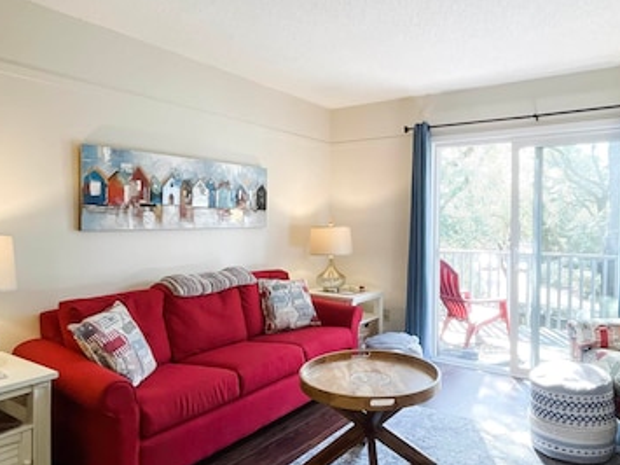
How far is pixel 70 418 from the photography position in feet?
7.78

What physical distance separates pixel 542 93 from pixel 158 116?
295cm

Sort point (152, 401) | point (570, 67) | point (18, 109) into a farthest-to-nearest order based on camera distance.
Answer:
point (570, 67)
point (18, 109)
point (152, 401)

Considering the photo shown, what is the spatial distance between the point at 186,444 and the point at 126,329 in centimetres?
66

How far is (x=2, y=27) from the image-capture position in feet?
8.62

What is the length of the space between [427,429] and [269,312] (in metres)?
1.37

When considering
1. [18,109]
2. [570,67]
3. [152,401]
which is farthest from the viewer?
[570,67]

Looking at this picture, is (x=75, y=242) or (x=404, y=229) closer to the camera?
(x=75, y=242)

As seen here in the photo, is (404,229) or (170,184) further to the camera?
(404,229)

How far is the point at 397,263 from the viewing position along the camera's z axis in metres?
4.40

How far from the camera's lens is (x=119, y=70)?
3131 mm

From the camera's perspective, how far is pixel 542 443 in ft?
7.92

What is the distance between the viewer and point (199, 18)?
2.83 m

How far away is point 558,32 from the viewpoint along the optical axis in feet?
8.93

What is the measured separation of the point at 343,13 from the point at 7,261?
210cm

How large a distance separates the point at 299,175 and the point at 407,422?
2464 millimetres

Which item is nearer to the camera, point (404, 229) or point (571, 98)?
point (571, 98)

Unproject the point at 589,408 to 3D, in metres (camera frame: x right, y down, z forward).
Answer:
(1.49, 0.93, 2.27)

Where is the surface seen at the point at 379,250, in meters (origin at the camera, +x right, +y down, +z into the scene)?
(0.72, 0.18, 4.52)

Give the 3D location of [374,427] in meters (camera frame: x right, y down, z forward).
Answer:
(0.35, 1.00, 2.33)

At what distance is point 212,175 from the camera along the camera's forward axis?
365 cm

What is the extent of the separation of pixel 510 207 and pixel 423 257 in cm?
88

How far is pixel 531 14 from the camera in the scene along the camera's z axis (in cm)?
251
